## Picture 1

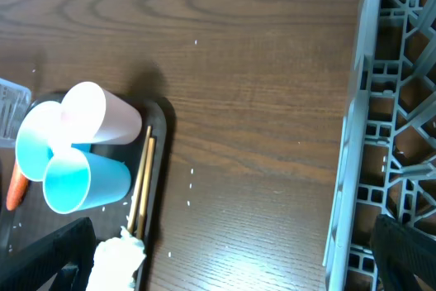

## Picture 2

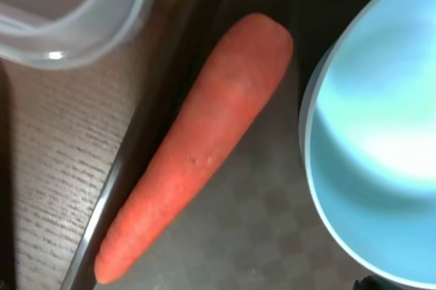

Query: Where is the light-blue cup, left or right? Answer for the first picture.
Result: Left
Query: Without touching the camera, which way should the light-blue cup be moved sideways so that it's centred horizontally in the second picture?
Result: Left
